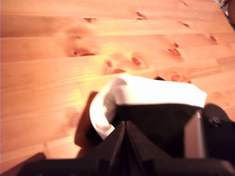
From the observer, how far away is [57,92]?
288mm

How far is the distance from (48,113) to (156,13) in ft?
1.32

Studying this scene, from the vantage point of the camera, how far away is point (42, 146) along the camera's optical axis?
24.8 centimetres

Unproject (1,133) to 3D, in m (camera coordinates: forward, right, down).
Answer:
(0.236, -0.170, 0.059)

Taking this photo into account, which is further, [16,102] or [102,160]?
[16,102]

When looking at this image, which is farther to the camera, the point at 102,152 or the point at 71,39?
the point at 71,39

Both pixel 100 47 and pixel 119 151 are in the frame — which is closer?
pixel 119 151

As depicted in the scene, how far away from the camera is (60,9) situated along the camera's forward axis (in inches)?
14.05

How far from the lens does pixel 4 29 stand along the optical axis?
0.29 metres

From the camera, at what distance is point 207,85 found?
45.3 cm

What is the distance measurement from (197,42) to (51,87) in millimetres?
439

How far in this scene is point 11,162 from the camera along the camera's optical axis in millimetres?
226

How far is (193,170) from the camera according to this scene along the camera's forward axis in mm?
52

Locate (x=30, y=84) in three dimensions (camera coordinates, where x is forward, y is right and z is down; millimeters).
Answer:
(275, -151, -11)

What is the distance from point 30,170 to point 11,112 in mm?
238

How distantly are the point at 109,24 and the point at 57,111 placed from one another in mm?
239

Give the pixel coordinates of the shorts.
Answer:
[162, 121]

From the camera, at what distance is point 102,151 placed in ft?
0.28
